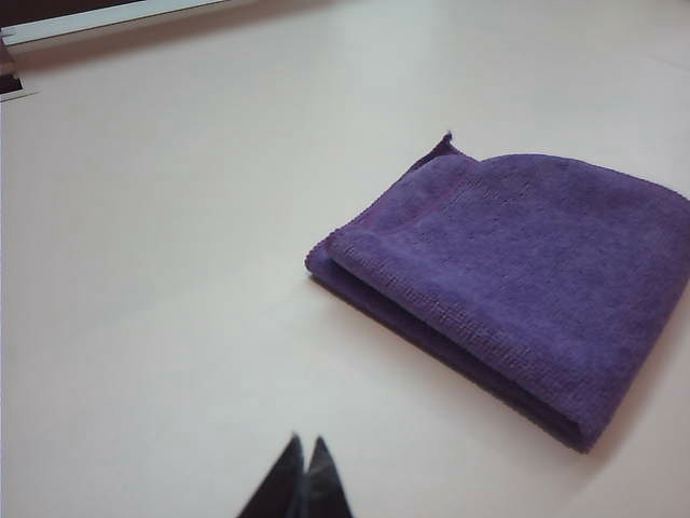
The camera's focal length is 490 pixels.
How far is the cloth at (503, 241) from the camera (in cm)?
25.4
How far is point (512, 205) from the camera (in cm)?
27.6
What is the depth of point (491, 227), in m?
0.269
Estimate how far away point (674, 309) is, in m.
0.227
